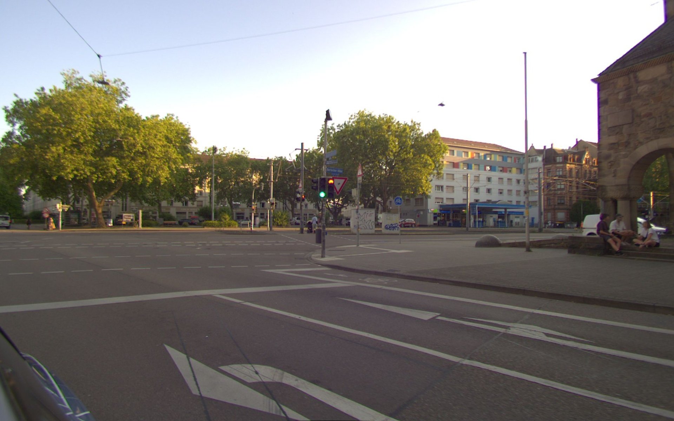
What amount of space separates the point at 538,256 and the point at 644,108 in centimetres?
631

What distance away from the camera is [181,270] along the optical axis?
10392mm

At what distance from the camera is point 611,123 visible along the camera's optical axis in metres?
13.3

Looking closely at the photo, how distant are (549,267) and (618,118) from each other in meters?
7.45

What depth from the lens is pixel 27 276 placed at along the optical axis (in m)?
8.83

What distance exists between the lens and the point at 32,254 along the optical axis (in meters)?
14.4

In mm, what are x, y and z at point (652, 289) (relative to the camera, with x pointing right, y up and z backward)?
(6312, -1531, -6886)

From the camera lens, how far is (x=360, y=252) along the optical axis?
659 inches

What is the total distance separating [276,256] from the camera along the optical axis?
15.2 m

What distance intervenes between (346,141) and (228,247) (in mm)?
42080

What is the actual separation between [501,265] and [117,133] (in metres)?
47.1

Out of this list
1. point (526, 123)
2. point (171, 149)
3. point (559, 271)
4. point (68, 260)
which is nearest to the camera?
point (559, 271)

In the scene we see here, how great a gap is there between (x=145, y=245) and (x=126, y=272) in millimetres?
10570

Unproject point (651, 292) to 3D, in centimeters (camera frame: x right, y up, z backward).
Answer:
(613, -154, -673)

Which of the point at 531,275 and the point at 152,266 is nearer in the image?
the point at 531,275

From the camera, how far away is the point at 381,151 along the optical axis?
182 ft

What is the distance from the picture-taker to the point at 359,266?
10.8 meters

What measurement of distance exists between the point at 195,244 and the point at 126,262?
8999 millimetres

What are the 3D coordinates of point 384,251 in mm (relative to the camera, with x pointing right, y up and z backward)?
(2503, -1952, -16684)

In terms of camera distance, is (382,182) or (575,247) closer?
(575,247)

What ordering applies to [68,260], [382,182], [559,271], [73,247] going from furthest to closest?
[382,182], [73,247], [68,260], [559,271]

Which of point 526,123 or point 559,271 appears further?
point 526,123

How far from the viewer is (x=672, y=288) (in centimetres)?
685
